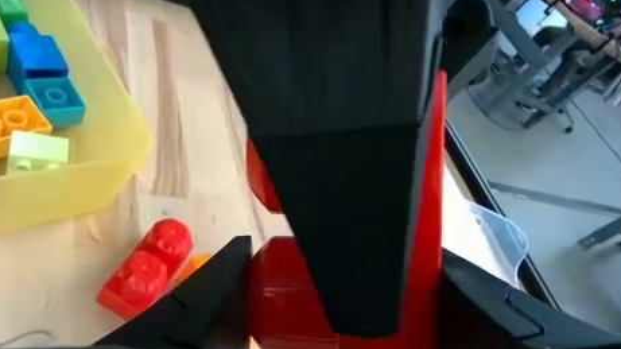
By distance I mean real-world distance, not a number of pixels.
Query: Let me check the distance from the spot at (150, 298) to the spot at (542, 328). A rough figure will do.
Result: approx. 24 centimetres
Query: What's the depth to the spot at (542, 328)? A rough figure will do.
Result: approx. 6 centimetres
Query: Is the spot at (35, 86) at a shallower depth than the spot at (441, 322)? Reply YES or NO.
Result: NO
Query: The spot at (507, 58) and the spot at (150, 298): which one is nearer to the camera?
Result: the spot at (150, 298)
Query: Figure out whether the spot at (85, 223) or the spot at (538, 74) is nearer the camera.
Result: the spot at (85, 223)
